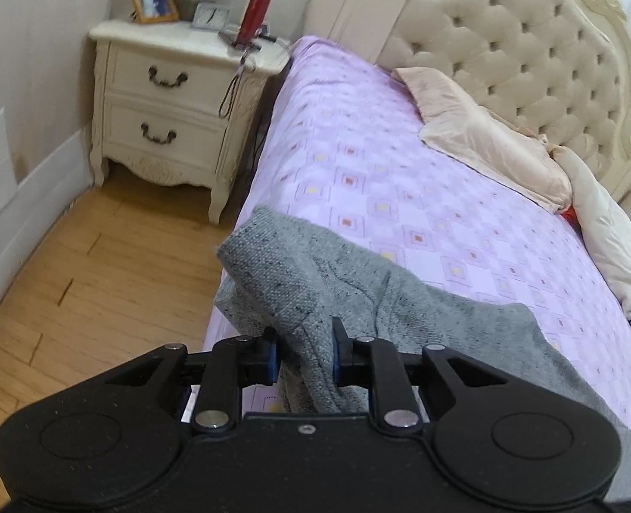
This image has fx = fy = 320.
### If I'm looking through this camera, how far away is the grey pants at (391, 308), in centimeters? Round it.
about 23cm

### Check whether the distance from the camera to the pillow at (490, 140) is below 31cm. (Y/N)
N

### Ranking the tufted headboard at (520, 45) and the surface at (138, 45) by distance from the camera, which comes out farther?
the tufted headboard at (520, 45)

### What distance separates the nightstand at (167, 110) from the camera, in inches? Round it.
about 29in

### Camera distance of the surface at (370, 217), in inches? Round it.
about 14in

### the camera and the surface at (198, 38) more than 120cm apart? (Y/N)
N

